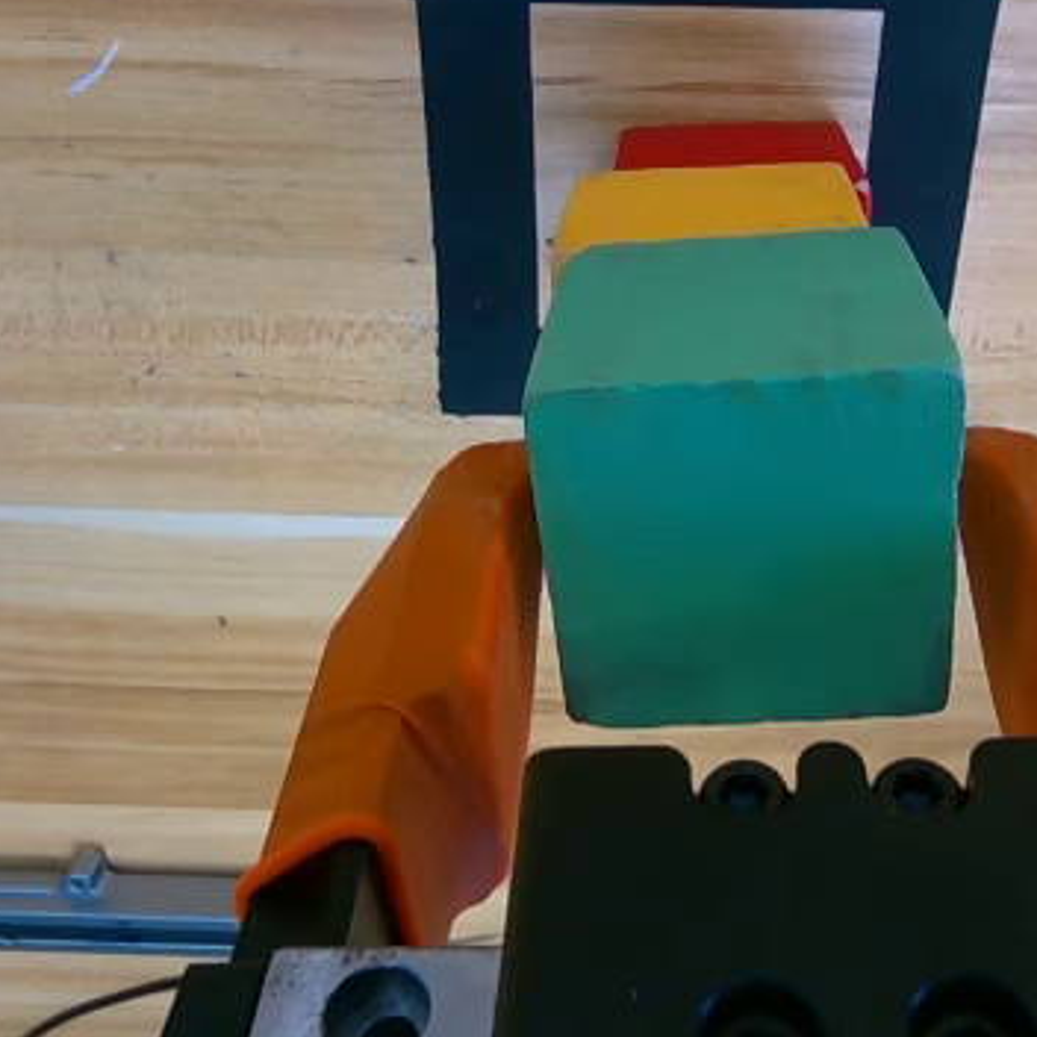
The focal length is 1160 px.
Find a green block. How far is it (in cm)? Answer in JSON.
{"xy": [746, 402], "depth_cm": 10.9}
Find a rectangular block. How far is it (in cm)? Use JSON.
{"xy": [661, 204], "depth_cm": 16.3}
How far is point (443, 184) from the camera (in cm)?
21.8
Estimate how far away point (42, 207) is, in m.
0.221
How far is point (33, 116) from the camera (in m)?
0.212
